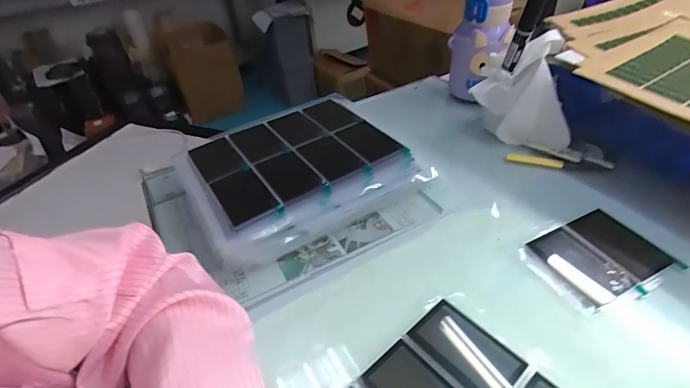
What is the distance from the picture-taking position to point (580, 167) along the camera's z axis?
1.633ft

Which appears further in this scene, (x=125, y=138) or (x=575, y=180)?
(x=125, y=138)

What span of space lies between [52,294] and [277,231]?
0.191 m

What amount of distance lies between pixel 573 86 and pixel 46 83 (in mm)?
2267

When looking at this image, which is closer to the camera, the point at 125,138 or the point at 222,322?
the point at 222,322

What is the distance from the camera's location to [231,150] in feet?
1.616

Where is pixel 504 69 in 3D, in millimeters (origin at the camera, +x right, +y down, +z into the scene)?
(226, -176, 530)

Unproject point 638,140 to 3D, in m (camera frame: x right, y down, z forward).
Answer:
(0.355, -0.065, 0.453)

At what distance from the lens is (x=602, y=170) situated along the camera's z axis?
49.6 cm

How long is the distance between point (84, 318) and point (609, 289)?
1.415 ft

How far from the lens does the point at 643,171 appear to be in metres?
0.473

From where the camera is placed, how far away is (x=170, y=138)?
36.86 inches

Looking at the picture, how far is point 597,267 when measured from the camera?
0.371 meters

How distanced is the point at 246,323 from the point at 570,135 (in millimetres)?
502

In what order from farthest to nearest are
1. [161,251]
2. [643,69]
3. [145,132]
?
[145,132]
[643,69]
[161,251]

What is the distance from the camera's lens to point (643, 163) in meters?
0.468

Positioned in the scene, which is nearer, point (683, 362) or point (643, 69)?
point (683, 362)

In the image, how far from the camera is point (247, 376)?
0.838 feet

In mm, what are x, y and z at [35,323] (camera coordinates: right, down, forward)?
(-180, 75, 218)

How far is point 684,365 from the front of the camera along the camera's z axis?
30.1cm

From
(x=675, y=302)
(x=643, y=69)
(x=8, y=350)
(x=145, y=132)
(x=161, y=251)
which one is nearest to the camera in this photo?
(x=8, y=350)

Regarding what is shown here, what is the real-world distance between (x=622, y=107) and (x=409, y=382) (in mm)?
391

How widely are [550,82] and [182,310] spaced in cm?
50.0
